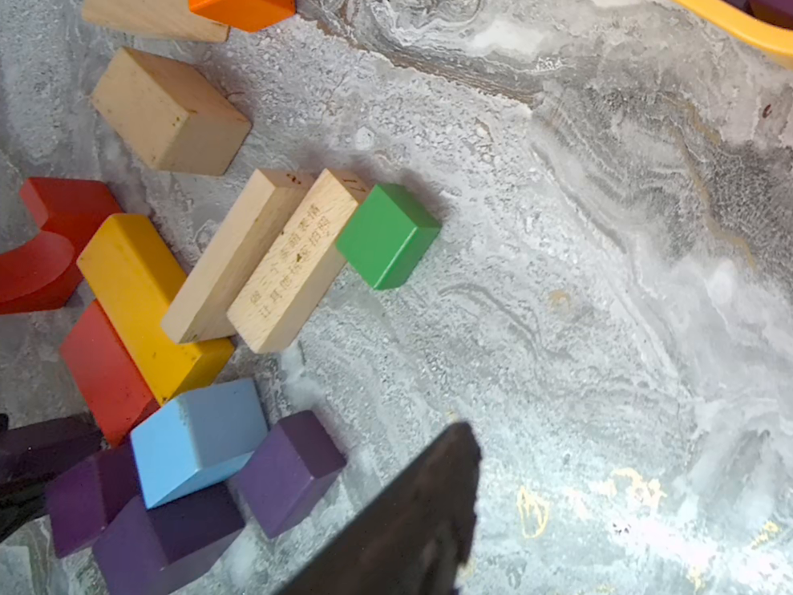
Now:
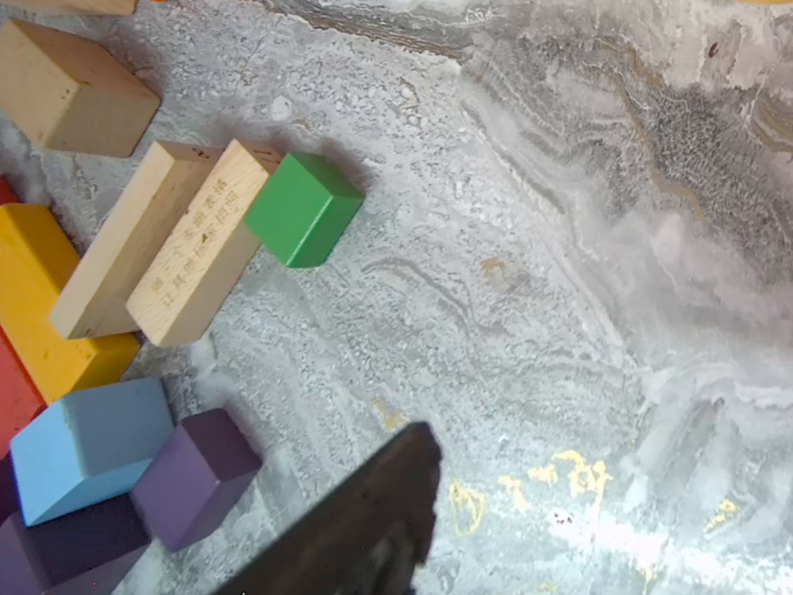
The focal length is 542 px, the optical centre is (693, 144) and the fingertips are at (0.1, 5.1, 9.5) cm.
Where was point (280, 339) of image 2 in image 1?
[363, 351]
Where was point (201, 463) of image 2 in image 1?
[296, 460]
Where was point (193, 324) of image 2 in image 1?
[286, 333]
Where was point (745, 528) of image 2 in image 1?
[786, 547]
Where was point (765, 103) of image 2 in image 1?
out of view
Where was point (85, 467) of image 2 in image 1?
[199, 459]
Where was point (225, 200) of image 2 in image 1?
[318, 224]
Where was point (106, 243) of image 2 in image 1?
[213, 259]
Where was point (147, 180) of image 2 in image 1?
[250, 204]
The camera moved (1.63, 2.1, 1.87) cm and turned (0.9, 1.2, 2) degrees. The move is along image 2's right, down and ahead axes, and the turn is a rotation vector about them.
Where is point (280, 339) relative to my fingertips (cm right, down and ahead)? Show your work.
In image 1: (363, 351)
Lens distortion: small
Without the rotation = (363, 351) rotated by (-0.9, -1.2, -2) degrees = (353, 375)
Shift in x = 353 - 280 = 73 px
Pixels from centre = 353 - 693 = -340 px
Depth = (focal length × move right - pixels from centre × move ahead) / shift = (542 × 1.63 - (-340) × 1.87) / 73 = (883.46 - (-635.8)) / 73 = 1519.26 / 73 = 20.8 cm
Right of the camera ≈ -15.9 cm
Down from the camera ≈ 7.0 cm
From the fingertips = (right, down, depth) - fingertips = (-15.9, 7.0, 20.8) - (0.1, 5.1, 9.5) = (-16.0, 1.9, 11.3) cm
Between the fingers? no
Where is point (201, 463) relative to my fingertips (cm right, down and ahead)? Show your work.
In image 1: (296, 460)
Lens distortion: small
Without the rotation = (296, 460) rotated by (-0.9, -1.2, -2) degrees = (286, 491)
Shift in x = 286 - 201 = 85 px
Pixels from centre = 286 - 693 = -407 px
Depth = (focal length × move right - pixels from centre × move ahead) / shift = (542 × 1.63 - (-407) × 1.87) / 85 = (883.46 - (-761.09)) / 85 = 1644.55 / 85 = 19.3 cm
Right of the camera ≈ -17.6 cm
Down from the camera ≈ 10.6 cm
From the fingertips = (right, down, depth) - fingertips = (-17.6, 10.6, 19.3) - (0.1, 5.1, 9.5) = (-17.7, 5.5, 9.8) cm
Between the fingers? no
